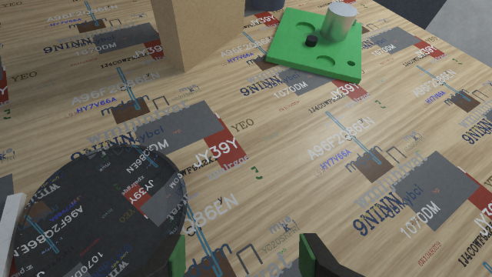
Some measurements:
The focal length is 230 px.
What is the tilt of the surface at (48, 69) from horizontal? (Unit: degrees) ~0 deg
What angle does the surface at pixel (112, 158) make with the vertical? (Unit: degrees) ~70 deg
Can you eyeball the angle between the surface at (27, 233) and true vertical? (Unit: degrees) ~61 deg
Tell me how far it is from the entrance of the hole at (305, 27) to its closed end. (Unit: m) ~0.006 meters
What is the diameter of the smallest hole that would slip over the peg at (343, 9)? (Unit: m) ~0.047 meters
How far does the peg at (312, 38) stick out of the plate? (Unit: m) ~0.010 meters
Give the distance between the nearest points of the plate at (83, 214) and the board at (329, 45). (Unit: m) ~0.221 meters
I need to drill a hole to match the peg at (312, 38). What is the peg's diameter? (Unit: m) ~0.019 meters
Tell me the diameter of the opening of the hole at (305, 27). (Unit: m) ~0.036 meters
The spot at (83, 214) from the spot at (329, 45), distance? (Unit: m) ~0.411 meters
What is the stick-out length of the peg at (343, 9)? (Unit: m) ~0.044 meters
